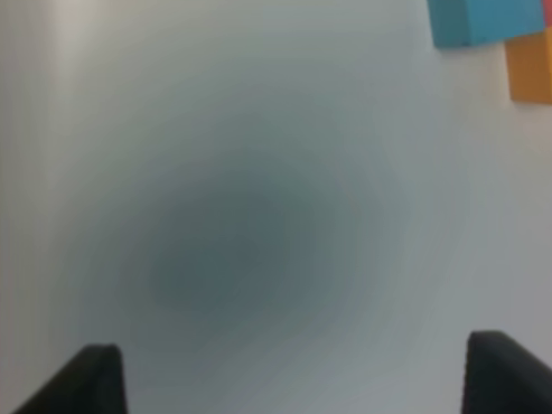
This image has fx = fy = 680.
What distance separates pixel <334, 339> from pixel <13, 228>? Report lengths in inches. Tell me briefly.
Straight-line distance, pixel <334, 339> to pixel <13, 228>: 7.4 in.
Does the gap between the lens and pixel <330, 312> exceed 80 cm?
No
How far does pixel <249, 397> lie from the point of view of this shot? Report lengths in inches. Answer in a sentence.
Pixel <249, 397> sits 15.5 in from the camera.
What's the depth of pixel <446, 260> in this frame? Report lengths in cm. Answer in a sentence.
The camera sees pixel <446, 260> at a depth of 41.2 cm.
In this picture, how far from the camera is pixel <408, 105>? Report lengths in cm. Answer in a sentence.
The z-distance from the camera to pixel <408, 105> is 38.6 cm.
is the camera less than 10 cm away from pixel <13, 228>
No
